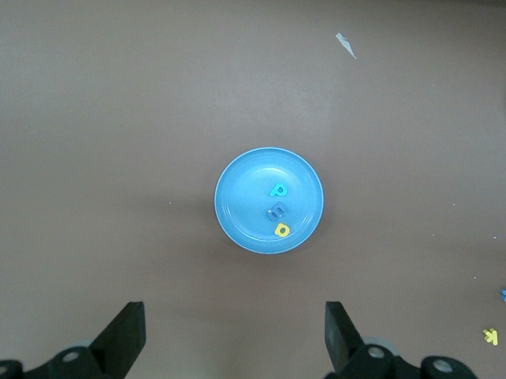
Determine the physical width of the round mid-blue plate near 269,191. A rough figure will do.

Close to 20 cm.

